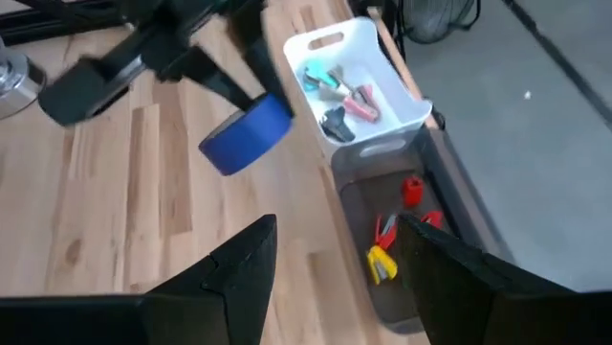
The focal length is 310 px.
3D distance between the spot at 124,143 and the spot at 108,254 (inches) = 6.7
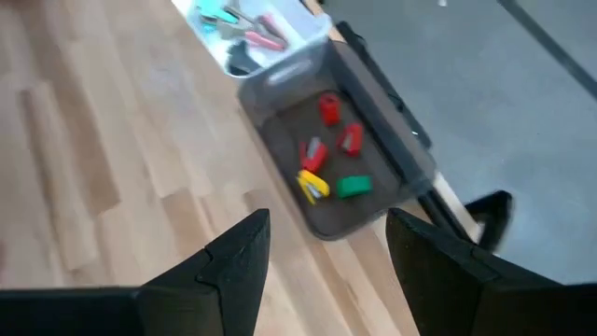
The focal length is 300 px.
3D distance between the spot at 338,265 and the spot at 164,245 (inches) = 8.0
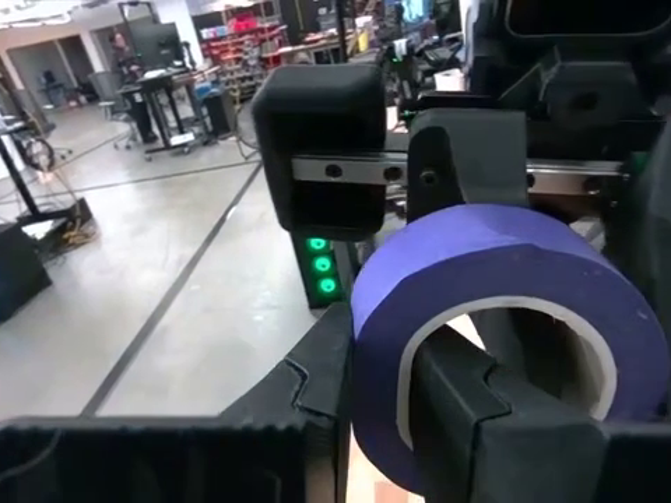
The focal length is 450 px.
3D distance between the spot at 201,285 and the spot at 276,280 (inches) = 18.6
